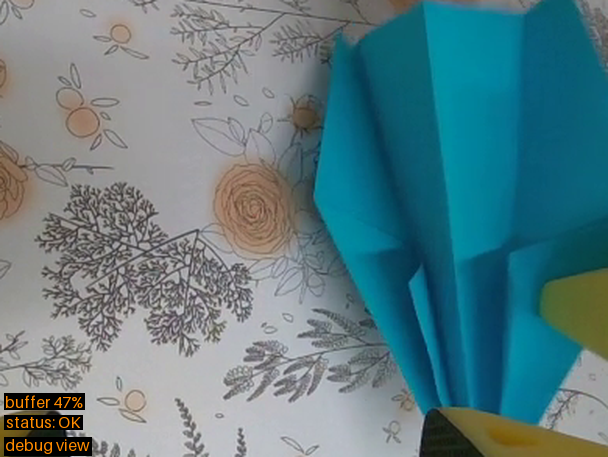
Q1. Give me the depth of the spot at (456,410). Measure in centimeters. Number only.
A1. 9.0

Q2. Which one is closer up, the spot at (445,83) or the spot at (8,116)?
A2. spot at (8,116)

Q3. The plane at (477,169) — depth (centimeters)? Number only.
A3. 25.4

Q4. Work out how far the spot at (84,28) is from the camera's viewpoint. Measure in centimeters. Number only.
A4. 22.4

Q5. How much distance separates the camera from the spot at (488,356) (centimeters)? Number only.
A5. 24.4

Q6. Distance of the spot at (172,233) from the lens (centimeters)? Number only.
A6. 22.9

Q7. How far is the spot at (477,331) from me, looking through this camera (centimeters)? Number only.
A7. 24.3

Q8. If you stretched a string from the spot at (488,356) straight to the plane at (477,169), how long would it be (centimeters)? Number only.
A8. 7.4

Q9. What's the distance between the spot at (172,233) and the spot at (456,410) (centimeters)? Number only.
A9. 15.8

